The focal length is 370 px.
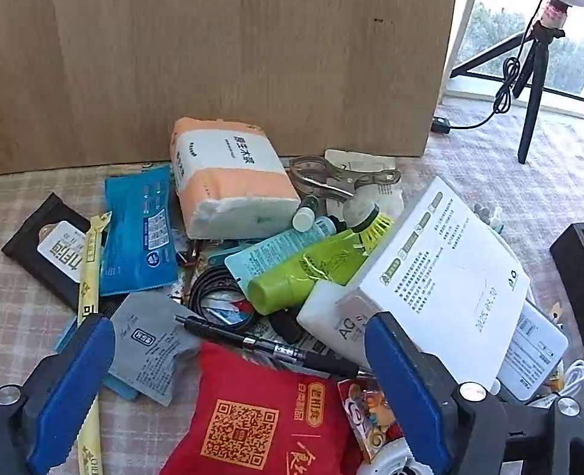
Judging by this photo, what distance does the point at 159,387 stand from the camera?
215 mm

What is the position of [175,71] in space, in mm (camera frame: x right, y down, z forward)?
(-100, -147, 294)

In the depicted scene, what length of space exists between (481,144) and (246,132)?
31.9cm

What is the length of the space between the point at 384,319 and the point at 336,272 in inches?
6.68

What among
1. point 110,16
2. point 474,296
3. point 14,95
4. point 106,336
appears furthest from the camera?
point 14,95

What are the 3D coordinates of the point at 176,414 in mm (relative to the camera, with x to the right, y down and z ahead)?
(-76, 124, 230)

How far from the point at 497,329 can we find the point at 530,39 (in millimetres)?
370

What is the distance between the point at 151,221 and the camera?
0.292 meters

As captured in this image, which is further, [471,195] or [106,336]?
[471,195]

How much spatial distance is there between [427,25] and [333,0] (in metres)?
0.098

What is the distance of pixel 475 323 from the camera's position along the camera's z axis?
21.7 cm

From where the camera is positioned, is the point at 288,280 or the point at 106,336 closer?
the point at 106,336

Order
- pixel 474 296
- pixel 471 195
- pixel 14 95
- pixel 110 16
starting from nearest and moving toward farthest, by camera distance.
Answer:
1. pixel 474 296
2. pixel 110 16
3. pixel 14 95
4. pixel 471 195

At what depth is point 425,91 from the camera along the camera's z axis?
347 millimetres

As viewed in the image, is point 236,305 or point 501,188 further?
point 501,188

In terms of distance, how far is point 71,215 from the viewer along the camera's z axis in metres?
0.297

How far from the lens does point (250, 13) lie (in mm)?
271

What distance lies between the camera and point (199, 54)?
0.943ft

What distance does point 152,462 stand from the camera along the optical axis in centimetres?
20.7

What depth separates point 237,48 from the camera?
29.0cm

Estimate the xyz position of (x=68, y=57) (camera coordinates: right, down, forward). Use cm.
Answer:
(-19.6, -16.1, 26.1)

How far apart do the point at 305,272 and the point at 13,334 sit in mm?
243

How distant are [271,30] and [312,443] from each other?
31.0 cm
